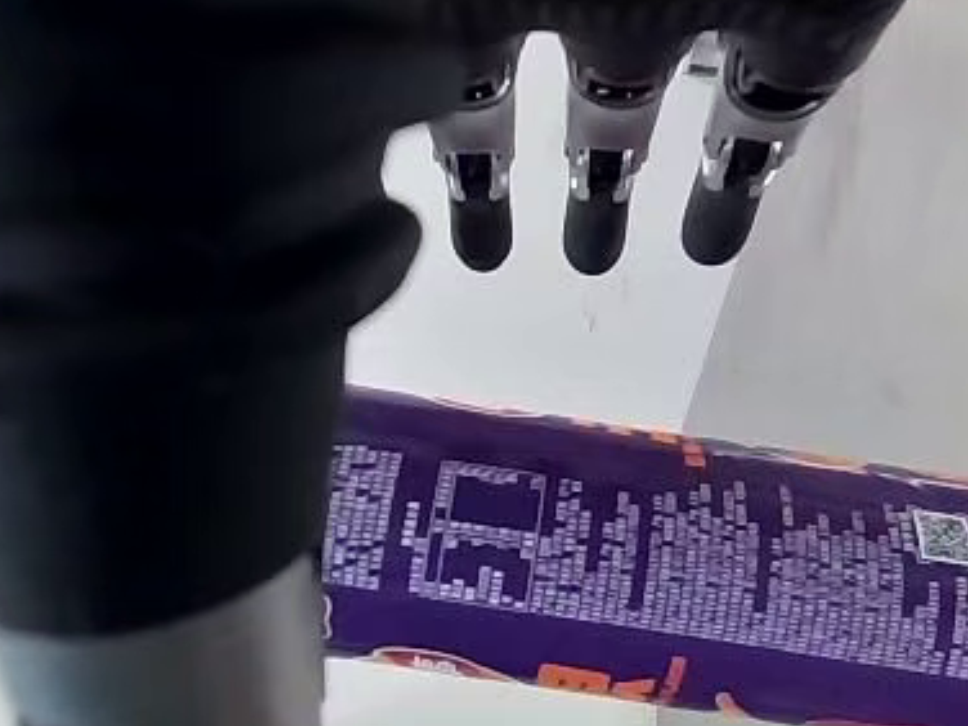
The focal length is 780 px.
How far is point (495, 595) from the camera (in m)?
0.16
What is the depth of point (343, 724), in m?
0.65
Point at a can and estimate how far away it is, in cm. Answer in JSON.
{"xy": [544, 552], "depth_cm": 16.4}
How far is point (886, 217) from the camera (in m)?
0.38
